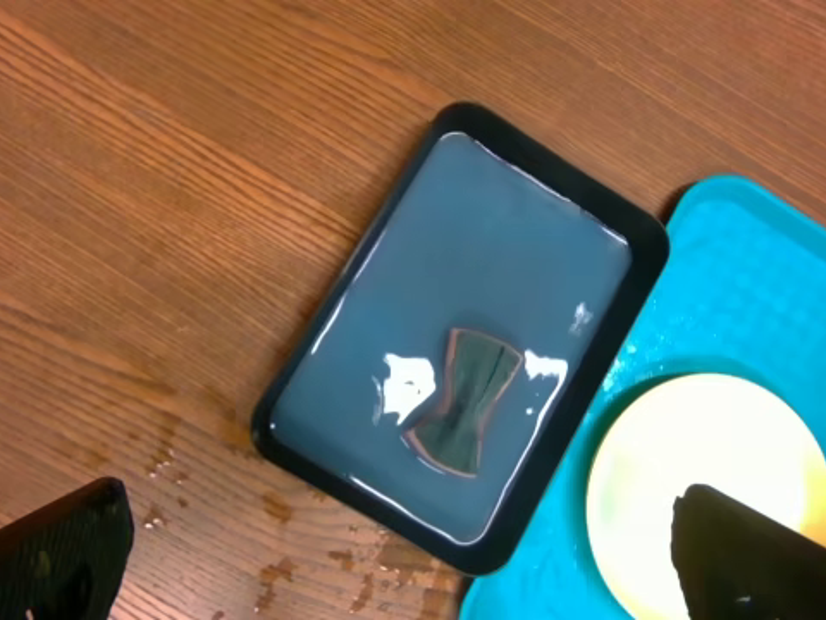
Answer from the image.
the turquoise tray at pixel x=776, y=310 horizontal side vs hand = right
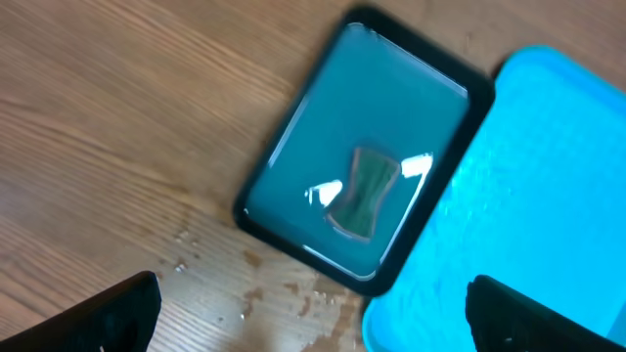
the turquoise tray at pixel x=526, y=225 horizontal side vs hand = right
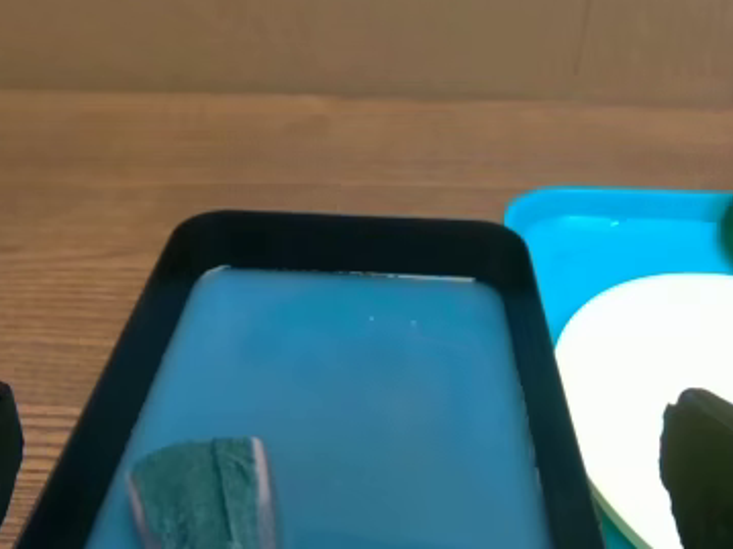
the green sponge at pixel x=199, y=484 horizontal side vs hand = left
